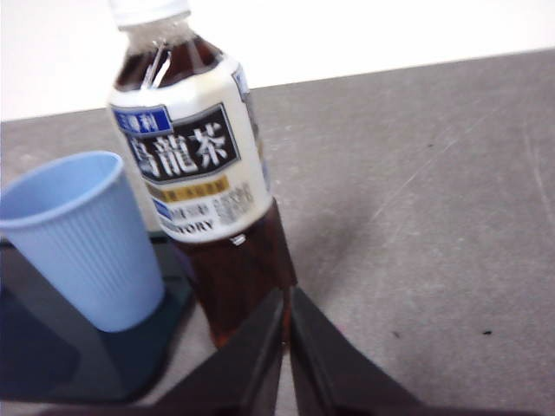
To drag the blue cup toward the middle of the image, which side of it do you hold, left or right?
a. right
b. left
a.
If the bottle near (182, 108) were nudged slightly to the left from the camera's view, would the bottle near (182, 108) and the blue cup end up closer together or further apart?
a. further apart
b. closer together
b.
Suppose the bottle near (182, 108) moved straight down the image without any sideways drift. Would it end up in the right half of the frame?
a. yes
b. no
b.
